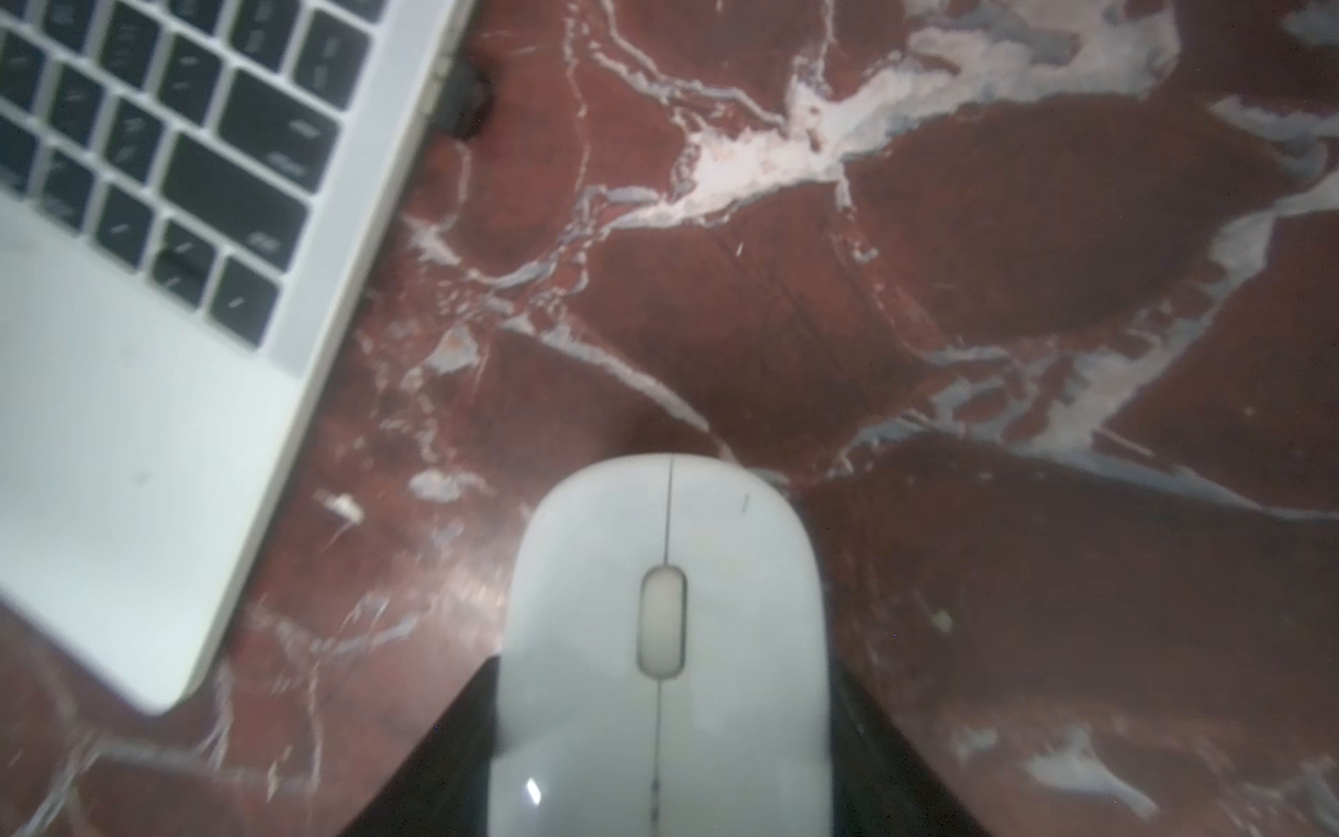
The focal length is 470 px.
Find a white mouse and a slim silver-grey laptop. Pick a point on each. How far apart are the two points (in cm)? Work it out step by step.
White mouse: at (662, 678), depth ≈ 7.4 cm
Slim silver-grey laptop: at (211, 132), depth ≈ 11.1 cm
Gap in the image plane ≈ 14.6 cm
Depth gap = 11.1 − 7.4 = 3.7 cm
Total distance = √(gap in the image plane² + depth gap²) = √(14.6² + 3.7²) = 15.1 cm
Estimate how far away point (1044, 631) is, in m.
0.099
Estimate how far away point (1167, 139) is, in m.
0.090
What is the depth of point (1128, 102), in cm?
9.0
